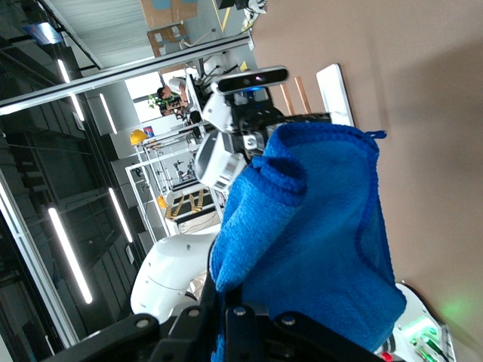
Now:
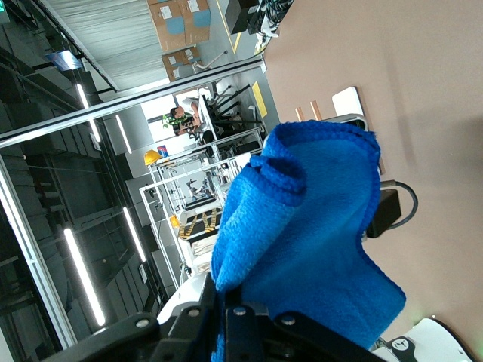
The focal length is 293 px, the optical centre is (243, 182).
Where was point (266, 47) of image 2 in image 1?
[253, 23]
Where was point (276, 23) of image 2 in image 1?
[264, 0]
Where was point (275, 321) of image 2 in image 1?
on the gripper
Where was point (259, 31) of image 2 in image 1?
[247, 6]
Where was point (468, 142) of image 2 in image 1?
[437, 116]
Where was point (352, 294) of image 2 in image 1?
moved
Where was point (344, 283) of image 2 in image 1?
moved
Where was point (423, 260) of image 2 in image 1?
[395, 230]
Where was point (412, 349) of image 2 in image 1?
hidden
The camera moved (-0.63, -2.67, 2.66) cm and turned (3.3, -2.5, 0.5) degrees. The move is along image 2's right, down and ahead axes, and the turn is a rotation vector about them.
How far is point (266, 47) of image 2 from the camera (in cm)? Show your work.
In image 1: (253, 23)
Lens distortion: small
With the camera's turn undone = (253, 23) rotated by (-3.3, 2.5, -0.5) degrees = (264, 44)
Disparity in y = 44 − 47 = -3 px, too small to triangulate
Depth by eye ≈ 124.0 cm
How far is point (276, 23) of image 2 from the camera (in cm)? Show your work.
In image 1: (264, 0)
Lens distortion: small
With the camera's turn undone = (264, 0) rotated by (-3.3, 2.5, -0.5) degrees = (275, 22)
Disparity in x = 275 − 276 = -1 px, too small to triangulate
Depth by eye ≈ 104.7 cm
